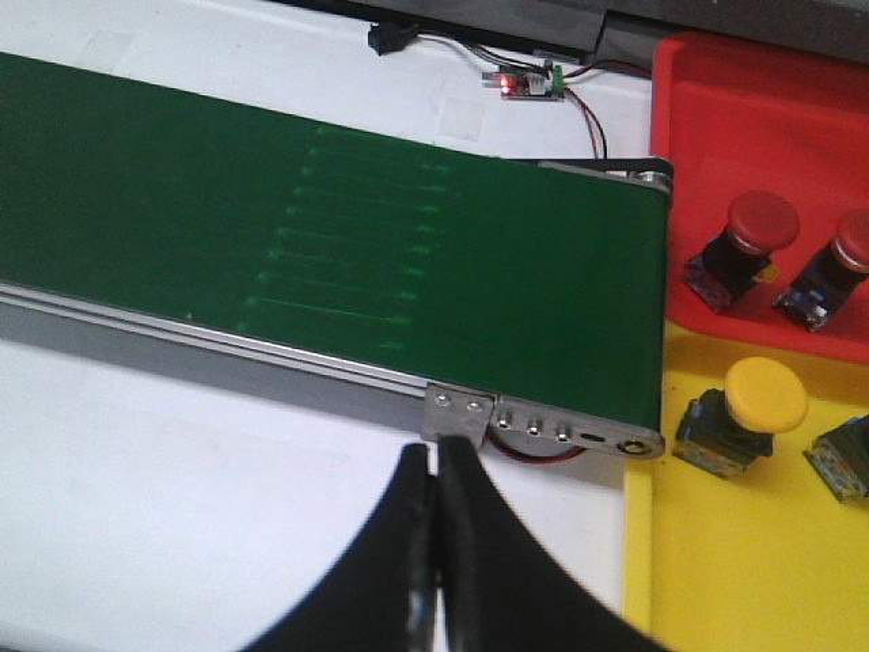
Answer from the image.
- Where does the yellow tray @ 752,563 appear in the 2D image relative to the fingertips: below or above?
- Below
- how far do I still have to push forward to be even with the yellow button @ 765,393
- 18.2 centimetres
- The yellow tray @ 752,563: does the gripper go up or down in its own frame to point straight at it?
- Down
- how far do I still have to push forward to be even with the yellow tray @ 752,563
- 18.2 centimetres
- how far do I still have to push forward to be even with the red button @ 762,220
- 25.9 centimetres
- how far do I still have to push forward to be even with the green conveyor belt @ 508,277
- 23.3 centimetres
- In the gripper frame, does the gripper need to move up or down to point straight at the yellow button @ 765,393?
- Down
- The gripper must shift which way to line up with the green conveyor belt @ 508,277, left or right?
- Right
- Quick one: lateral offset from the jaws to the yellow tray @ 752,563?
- 16.1 centimetres to the right
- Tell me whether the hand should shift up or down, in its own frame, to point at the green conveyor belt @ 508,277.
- Down
